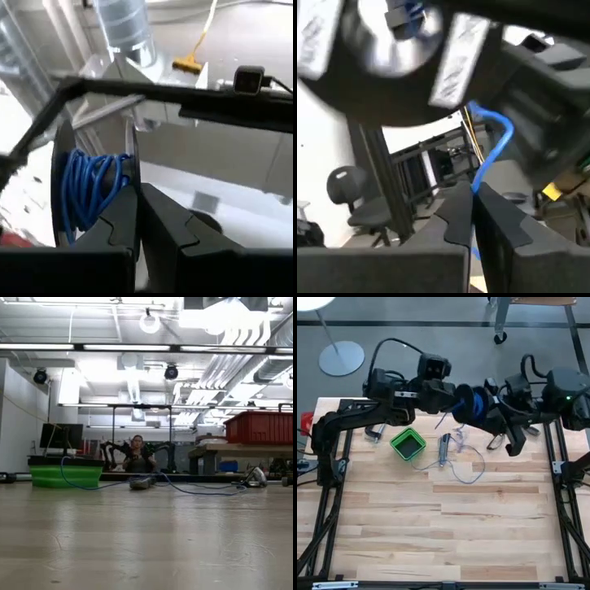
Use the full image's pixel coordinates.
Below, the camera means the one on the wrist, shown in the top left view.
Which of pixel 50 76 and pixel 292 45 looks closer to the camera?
pixel 292 45

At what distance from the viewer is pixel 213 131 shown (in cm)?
292.3

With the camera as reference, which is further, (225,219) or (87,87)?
(225,219)

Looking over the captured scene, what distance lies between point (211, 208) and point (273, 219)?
2.259 feet

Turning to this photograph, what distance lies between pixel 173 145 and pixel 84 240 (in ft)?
11.004

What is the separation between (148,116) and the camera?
216.3 centimetres

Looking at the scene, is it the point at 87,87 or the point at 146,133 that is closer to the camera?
the point at 87,87

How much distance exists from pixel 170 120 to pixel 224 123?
1.546 meters

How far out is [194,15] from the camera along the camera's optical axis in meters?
1.916

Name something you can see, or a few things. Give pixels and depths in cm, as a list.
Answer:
- blue windings (88, 189): 11.6 cm

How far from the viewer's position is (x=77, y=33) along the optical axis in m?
2.205

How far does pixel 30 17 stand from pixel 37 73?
54.7 cm

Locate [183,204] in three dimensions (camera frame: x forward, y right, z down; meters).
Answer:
(3.541, 0.471, 0.762)

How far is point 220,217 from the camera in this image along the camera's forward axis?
336.2cm

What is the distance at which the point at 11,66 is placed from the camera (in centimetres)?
242.0

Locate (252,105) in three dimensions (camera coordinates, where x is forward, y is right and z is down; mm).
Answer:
(518, 194, -76)

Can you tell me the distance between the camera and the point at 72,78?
674 millimetres

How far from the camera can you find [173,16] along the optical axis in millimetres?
1974
